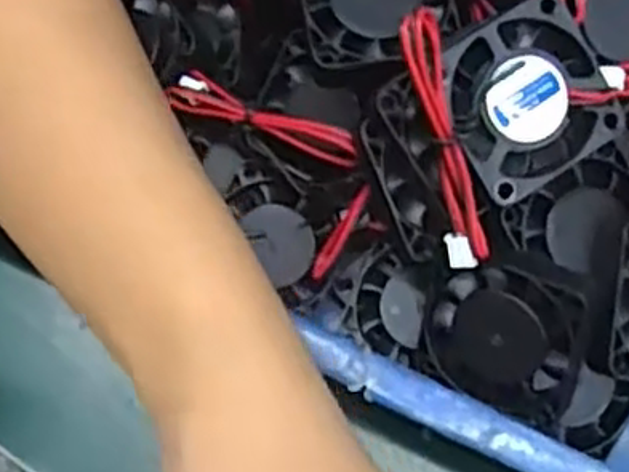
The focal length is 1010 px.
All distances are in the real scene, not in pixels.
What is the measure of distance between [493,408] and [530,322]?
0.080ft

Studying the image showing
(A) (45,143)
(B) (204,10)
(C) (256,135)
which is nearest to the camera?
(A) (45,143)

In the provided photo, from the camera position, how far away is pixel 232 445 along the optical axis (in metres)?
0.19

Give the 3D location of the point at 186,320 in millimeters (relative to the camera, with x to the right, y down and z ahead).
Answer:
(-26, 17, 209)

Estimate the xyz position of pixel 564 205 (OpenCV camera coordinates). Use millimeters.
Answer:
(64, -8, 255)

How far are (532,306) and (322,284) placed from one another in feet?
0.24

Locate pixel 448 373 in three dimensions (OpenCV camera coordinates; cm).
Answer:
(3.5, 3.5, 25.8)

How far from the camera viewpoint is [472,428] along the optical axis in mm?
249

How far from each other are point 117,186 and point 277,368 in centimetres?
5.4

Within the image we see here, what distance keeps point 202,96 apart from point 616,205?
0.12 meters

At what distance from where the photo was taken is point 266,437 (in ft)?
0.64

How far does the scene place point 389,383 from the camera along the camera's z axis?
253mm

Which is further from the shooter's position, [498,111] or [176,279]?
[498,111]

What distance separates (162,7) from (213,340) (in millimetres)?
135

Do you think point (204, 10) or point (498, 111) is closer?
point (498, 111)

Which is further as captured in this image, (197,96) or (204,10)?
(204,10)

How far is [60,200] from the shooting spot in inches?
9.22

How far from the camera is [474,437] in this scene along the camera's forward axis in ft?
0.82

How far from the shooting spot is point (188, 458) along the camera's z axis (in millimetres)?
193

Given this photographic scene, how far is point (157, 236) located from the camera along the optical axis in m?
0.22

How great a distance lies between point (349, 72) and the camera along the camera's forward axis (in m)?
0.26

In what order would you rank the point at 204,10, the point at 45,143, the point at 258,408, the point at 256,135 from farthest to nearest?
the point at 204,10 > the point at 256,135 > the point at 45,143 > the point at 258,408

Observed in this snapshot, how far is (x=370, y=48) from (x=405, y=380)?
0.280 feet
